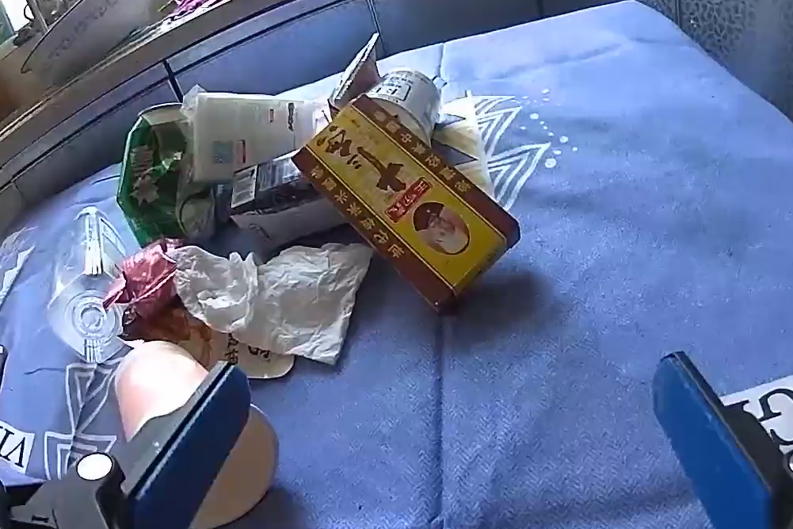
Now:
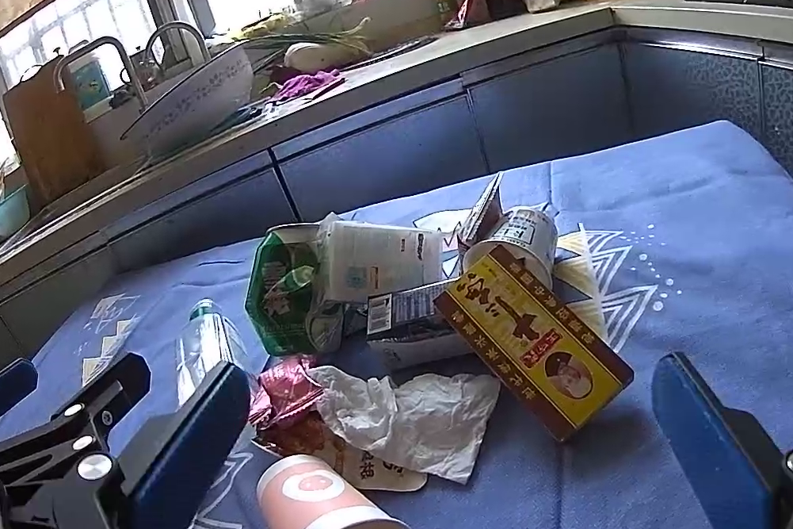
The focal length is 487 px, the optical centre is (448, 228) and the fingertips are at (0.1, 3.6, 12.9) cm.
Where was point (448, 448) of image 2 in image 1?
[315, 324]
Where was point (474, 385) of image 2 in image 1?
[343, 254]
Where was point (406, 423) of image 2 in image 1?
[269, 299]
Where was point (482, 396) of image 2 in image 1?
[350, 264]
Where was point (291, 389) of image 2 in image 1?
[149, 270]
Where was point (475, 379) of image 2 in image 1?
[345, 248]
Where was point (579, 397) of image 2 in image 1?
[454, 253]
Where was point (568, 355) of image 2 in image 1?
[439, 205]
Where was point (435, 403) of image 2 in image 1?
[299, 274]
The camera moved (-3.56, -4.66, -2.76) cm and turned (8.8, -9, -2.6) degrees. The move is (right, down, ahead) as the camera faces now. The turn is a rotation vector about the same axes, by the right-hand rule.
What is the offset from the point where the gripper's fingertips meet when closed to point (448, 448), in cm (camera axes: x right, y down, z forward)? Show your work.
Same point in image 1: (315, 324)
Lens distortion: too large to triangulate
Depth: about 27.9 cm
Right of the camera: about 0.0 cm
Down from the camera: about 13.6 cm
From the fingertips = (right, down, depth) - fingertips = (0.0, 13.6, 27.9) - (0.1, 3.6, 12.9) = (-0.1, 10.0, 15.0) cm
Is that point where the fingertips would close? no
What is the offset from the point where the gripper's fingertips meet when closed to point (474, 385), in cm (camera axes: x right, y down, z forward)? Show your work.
Same point in image 1: (343, 254)
Lens distortion: too large to triangulate
Depth: about 30.5 cm
Right of the camera: about 1.7 cm
Down from the camera: about 10.2 cm
From the fingertips = (right, down, depth) - fingertips = (1.7, 10.2, 30.5) - (0.1, 3.6, 12.9) = (1.6, 6.6, 17.6) cm
Is that point where the fingertips would close? no
